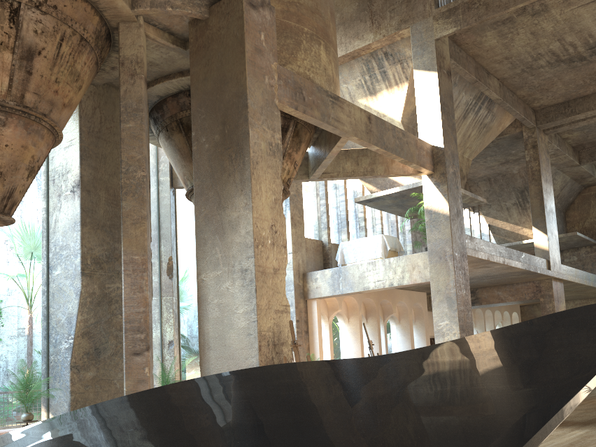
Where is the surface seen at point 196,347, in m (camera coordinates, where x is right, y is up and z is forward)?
(-9.08, -11.03, 54.31)

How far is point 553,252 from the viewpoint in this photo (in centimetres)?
1946

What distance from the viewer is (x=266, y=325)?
7.53 m

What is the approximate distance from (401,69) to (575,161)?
11.4m

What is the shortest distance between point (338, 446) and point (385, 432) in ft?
0.18

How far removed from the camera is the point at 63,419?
1.25m

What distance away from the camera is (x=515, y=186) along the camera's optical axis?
25.1 meters

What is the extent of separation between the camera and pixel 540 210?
19.5 metres

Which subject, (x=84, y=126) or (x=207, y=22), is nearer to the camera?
(x=207, y=22)

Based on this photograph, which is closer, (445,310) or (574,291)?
(445,310)

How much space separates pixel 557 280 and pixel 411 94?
8036 mm

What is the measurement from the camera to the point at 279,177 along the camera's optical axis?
826cm

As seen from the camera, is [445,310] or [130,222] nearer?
[130,222]

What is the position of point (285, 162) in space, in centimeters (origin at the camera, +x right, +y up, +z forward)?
(-22, 111, 1153)

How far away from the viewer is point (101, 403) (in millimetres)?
1321

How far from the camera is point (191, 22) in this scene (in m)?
9.05

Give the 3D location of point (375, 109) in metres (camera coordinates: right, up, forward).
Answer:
(2.08, 3.02, 16.79)

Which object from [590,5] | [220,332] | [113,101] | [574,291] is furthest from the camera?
[574,291]

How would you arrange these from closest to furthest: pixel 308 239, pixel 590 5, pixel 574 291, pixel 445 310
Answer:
1. pixel 445 310
2. pixel 590 5
3. pixel 308 239
4. pixel 574 291

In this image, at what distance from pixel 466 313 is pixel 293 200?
19.0 ft

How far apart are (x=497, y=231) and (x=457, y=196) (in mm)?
13946

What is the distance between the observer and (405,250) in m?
21.4

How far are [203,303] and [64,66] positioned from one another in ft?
11.6
